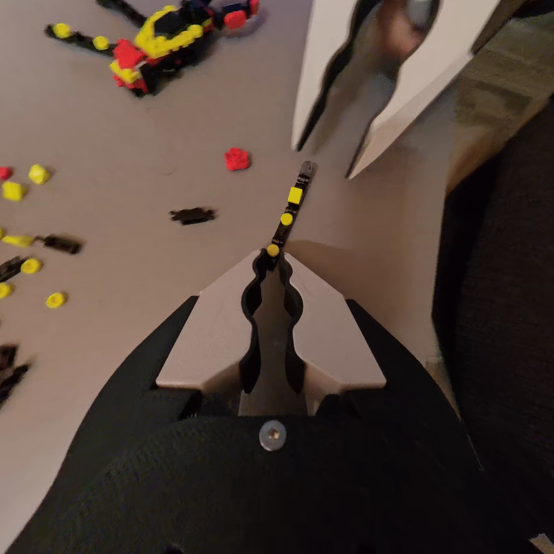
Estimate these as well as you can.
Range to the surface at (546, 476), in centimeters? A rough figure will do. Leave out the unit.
11
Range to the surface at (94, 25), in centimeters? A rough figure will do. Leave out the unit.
18
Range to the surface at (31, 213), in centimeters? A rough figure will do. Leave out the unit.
15
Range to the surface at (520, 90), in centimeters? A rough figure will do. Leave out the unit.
119
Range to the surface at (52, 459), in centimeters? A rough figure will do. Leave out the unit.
12
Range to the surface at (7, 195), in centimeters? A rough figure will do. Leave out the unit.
14
